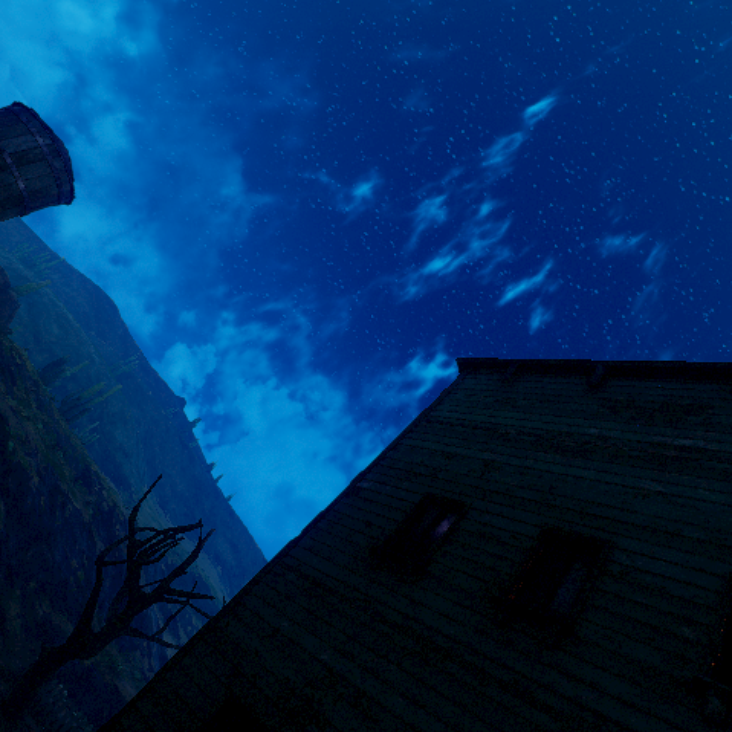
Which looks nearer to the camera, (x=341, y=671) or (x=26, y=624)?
(x=341, y=671)

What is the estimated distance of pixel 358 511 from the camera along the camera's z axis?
806 cm

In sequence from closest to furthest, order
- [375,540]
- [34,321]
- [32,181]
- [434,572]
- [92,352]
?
1. [434,572]
2. [375,540]
3. [32,181]
4. [34,321]
5. [92,352]

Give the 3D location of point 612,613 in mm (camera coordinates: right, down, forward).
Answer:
(2613, 2632, 5037)

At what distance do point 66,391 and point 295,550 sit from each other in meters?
55.0

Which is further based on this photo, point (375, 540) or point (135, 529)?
point (135, 529)

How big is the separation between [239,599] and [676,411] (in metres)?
7.25

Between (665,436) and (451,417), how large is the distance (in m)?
3.69

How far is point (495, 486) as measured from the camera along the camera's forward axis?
24.3 feet

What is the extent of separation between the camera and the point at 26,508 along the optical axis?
21110mm

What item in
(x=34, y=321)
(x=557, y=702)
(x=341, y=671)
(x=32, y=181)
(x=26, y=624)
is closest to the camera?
(x=557, y=702)

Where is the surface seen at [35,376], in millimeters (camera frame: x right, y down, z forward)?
(-19306, 701, 28716)

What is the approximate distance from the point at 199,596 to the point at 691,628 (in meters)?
12.8

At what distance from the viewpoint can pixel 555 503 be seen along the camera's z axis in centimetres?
667

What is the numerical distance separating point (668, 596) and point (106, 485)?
3507 cm

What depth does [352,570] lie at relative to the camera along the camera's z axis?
6.87 meters

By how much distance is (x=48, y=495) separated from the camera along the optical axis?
23.4 meters

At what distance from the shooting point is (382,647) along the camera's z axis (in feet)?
18.4

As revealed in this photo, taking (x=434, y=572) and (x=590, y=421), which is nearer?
(x=434, y=572)

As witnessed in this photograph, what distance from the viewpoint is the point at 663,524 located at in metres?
5.77

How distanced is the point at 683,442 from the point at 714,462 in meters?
0.54

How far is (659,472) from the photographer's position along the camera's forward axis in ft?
21.4

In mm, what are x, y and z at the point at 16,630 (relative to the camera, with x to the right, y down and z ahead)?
(-12948, 9832, 17656)
